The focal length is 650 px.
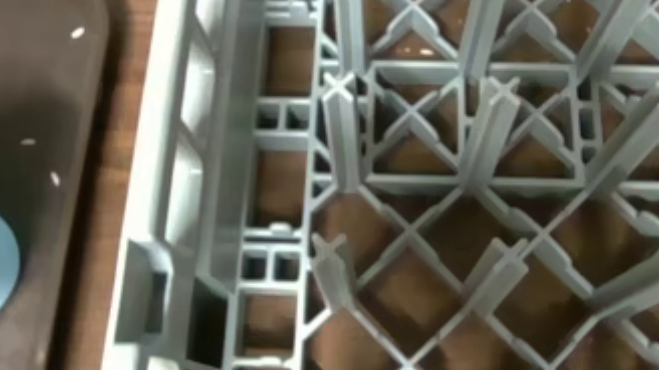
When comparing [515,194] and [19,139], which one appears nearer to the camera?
[515,194]

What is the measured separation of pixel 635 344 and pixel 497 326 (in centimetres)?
5.6

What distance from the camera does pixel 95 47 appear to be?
325mm

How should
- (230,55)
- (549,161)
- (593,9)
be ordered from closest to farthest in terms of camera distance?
1. (230,55)
2. (549,161)
3. (593,9)

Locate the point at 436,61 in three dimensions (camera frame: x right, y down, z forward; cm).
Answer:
(5.0, -5.7, 30.3)

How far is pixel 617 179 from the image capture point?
25.3cm

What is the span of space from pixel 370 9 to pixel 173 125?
14.7 centimetres

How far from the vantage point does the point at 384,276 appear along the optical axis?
10.96 inches

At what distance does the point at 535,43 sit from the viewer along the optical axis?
30.2 centimetres

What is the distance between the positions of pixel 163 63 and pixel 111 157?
115mm

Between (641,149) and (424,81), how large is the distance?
4.11 inches

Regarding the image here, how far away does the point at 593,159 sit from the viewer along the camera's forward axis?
0.261 m

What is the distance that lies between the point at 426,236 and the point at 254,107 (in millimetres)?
94

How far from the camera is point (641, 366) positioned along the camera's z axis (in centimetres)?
25.7

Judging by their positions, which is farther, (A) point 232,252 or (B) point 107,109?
(B) point 107,109

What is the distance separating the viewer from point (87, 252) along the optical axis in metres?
0.294

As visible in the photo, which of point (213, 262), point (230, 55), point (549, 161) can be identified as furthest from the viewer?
point (549, 161)

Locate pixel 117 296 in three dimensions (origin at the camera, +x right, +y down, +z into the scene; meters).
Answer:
(-0.058, 0.031, 0.181)

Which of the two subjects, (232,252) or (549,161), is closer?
(232,252)

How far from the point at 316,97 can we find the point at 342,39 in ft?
0.108

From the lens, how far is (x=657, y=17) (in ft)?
0.940

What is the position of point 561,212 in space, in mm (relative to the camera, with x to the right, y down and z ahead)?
(96, 11, 263)

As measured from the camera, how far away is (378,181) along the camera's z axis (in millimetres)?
276
